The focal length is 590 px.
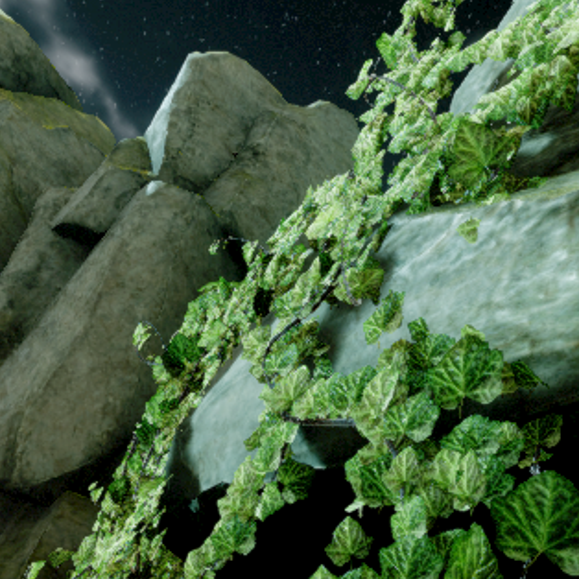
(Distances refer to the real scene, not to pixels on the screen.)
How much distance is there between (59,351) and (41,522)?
225 cm

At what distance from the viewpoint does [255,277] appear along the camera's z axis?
293 cm

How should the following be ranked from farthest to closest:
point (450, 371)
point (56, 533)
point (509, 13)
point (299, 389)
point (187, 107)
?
point (187, 107), point (56, 533), point (509, 13), point (299, 389), point (450, 371)

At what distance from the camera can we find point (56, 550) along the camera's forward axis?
619cm

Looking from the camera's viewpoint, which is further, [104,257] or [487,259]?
[104,257]

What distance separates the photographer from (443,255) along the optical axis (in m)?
1.79

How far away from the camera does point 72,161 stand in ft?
40.5

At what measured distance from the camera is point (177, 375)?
11.5 ft

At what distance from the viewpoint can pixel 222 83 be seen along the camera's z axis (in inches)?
451

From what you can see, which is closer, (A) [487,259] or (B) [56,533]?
(A) [487,259]

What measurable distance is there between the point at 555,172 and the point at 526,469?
3.01 ft

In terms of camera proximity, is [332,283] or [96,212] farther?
[96,212]

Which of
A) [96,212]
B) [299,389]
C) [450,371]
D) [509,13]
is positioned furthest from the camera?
[96,212]

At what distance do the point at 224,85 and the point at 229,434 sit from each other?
32.3 feet

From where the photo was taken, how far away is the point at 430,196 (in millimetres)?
2167

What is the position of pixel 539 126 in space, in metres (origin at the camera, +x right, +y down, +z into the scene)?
(0.84, -0.52, 2.14)

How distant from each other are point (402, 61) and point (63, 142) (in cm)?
1071

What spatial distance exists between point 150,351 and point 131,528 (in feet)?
16.5

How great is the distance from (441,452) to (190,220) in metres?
7.87

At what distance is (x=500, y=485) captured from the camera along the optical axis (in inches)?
46.6

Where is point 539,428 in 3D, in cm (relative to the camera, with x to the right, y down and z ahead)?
(59, 33, 135)

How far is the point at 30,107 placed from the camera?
496 inches

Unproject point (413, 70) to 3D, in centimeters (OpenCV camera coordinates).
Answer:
(52, -89, 273)
